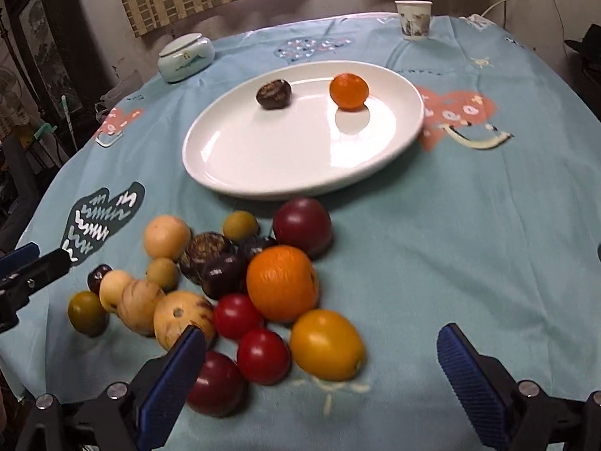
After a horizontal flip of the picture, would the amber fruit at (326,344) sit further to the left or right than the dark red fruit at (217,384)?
Left.

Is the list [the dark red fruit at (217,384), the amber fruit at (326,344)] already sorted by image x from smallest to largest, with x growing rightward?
Yes.

